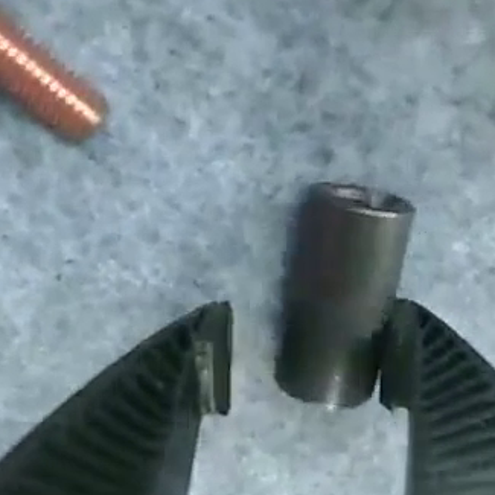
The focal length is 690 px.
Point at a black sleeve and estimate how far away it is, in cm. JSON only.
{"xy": [344, 285], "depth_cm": 10.6}
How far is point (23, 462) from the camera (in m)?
0.085
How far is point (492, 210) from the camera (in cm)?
12.1
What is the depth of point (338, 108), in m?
0.113
